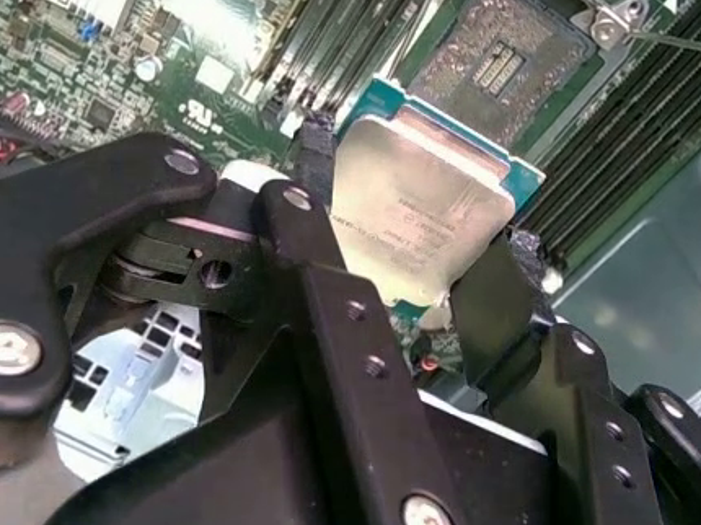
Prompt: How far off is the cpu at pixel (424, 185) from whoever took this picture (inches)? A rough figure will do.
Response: 6 in

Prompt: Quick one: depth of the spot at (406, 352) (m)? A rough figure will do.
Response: 0.34 m

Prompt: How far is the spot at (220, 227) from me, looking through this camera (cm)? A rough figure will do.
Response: 10 cm

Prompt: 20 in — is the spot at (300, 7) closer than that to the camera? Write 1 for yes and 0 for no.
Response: 1

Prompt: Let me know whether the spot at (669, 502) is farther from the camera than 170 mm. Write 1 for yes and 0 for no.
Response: 0

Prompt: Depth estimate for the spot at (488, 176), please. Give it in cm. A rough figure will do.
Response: 14 cm

